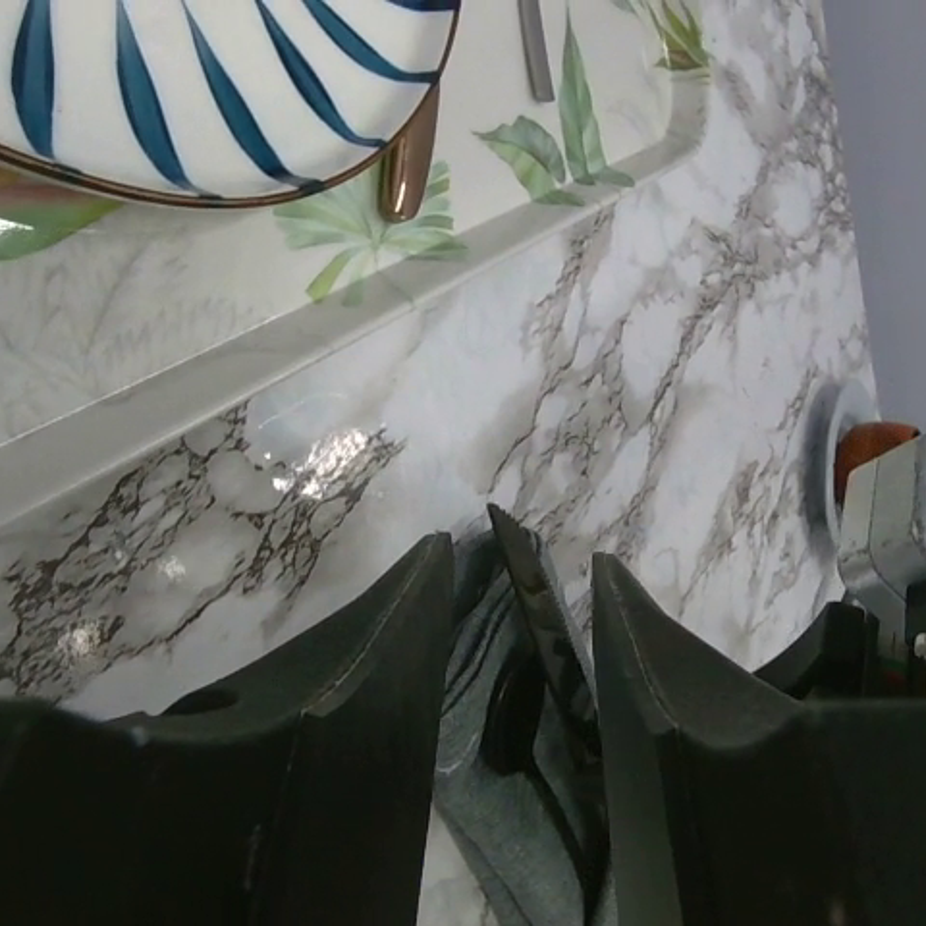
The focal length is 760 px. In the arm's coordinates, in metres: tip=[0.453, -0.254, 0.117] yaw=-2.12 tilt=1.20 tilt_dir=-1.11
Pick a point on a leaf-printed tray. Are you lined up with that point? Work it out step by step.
Leaf-printed tray: pixel (99, 323)
Spot straight below the gripper: (253, 550)
Offset right in the image ≈ -0.044 m
Offset up in the image ≈ 0.053 m
Image right, in the arm's axes = (cos(yaw), sin(yaw)) = (cos(-2.12), sin(-2.12)) = (-0.522, -0.853)
Image up, in the arm's axes = (-sin(yaw), cos(yaw)) = (0.853, -0.522)
Move = offset right · image right + offset up · image up = -0.044 · (-0.522, -0.853) + 0.053 · (0.853, -0.522) = (0.068, 0.010) m
Goal = tip + move = (0.453, -0.254) + (0.068, 0.010) = (0.521, -0.244) m
Length of the move = √(0.068² + 0.010²) = 0.069 m
Lined up (within 0.02 m)? 0.069 ≥ 0.02, so no
